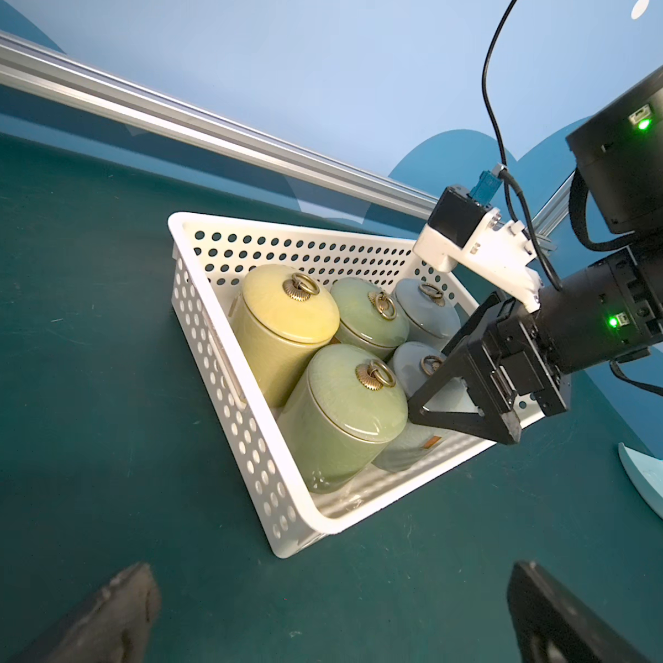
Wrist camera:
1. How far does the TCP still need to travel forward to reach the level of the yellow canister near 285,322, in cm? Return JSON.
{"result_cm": 17.7}
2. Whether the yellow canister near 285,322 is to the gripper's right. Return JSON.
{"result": false}
